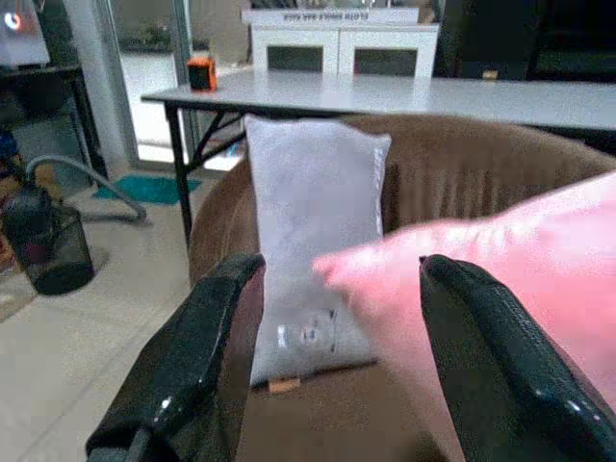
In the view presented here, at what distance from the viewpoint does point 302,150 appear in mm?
614

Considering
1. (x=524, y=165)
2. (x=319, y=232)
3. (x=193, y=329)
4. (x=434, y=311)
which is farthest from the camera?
(x=524, y=165)

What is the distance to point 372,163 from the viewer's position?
0.667 metres

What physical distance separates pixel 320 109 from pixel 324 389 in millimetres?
622

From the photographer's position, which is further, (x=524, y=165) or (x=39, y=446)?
(x=39, y=446)

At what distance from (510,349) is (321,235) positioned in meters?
0.539

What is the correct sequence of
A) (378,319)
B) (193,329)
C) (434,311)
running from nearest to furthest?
(193,329) < (434,311) < (378,319)

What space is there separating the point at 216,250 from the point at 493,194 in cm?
52.0

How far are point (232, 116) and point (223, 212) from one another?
658 millimetres

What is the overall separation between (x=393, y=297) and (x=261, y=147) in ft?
1.275

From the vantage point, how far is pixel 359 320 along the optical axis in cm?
34.4

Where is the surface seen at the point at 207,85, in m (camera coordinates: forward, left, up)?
(1.083, 0.294, 0.413)

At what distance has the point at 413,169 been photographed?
771 millimetres

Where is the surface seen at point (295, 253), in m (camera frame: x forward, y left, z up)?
(0.596, 0.026, -0.031)

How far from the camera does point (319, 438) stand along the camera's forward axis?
53.2cm

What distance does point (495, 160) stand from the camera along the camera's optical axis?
74.2cm

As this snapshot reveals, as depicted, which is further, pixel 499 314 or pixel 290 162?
pixel 290 162

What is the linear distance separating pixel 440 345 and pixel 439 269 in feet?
0.059

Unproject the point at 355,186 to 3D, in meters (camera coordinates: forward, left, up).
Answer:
(0.634, -0.069, 0.076)

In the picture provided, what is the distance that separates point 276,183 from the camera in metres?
0.611

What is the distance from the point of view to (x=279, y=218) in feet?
1.995

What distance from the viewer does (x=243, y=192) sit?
68.4cm
